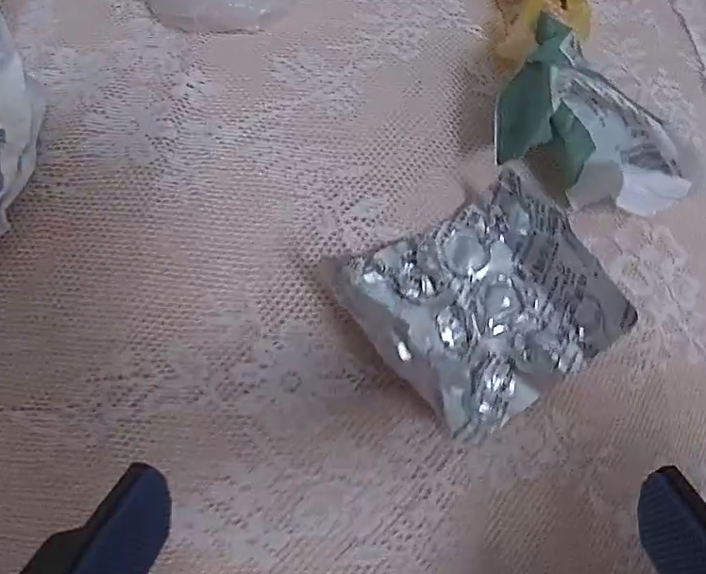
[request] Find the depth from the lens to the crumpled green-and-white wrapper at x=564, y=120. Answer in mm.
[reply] 194
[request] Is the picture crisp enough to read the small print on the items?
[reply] No, the image is too soft and grainy to make out the small print.
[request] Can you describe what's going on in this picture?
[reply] A silver foil blister pack lies on a pinkish, lace-patterned cloth, with a crumpled green-and-white wrapper and something yellow near the top right. Parts of a whitish item at the left and a clear or whitish one at the top are cut off by the frame. Two dark gripper tips show in the bottom corners.
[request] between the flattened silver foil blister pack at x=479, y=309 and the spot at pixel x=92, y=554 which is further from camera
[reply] flattened silver foil blister pack at x=479, y=309
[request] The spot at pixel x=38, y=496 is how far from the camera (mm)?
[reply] 151
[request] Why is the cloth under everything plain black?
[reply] It isn't black; the cloth is pinkish with a pale lace floral pattern.
